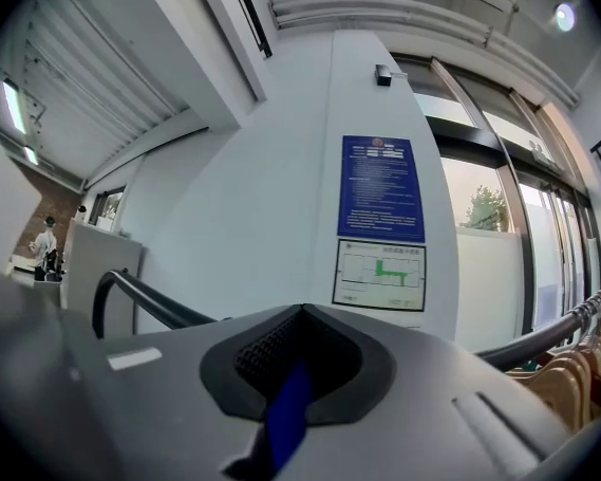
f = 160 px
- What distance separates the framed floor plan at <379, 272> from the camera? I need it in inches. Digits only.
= 18.3
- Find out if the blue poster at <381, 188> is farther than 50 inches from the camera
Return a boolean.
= false
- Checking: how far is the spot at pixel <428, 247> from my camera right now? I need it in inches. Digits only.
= 17.4
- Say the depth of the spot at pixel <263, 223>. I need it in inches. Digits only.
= 24.3
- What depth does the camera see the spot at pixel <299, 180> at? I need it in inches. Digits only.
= 24.4
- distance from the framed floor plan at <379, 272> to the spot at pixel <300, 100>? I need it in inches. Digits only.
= 39.1
